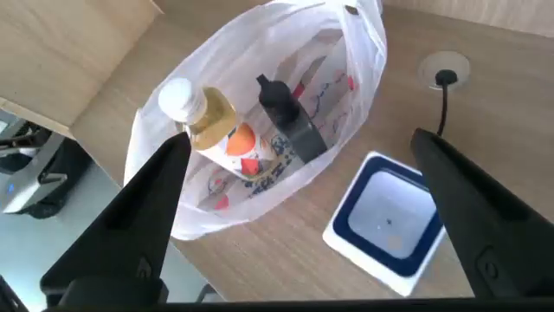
closer to camera (the point at [353, 289] vs the point at [393, 100]) = The point at [353, 289]
depth at the point at [425, 225] = 25 cm
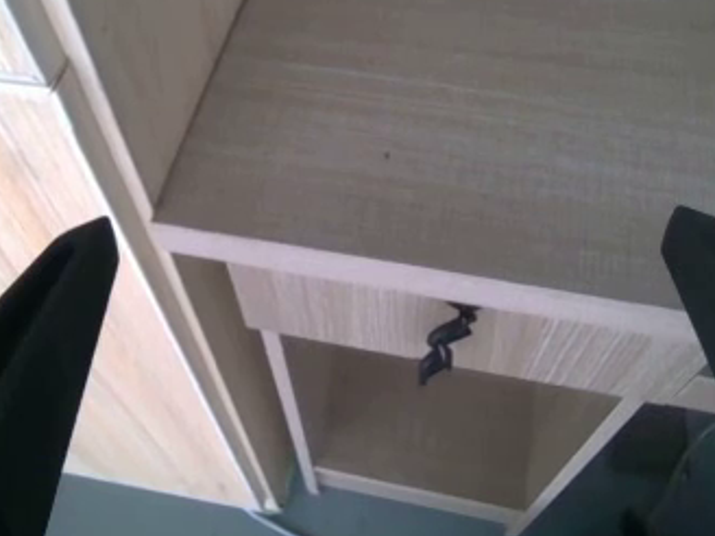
closer to camera (the point at [461, 425] vs the point at [5, 40]) = The point at [5, 40]
depth at the point at [539, 447] = 85 cm
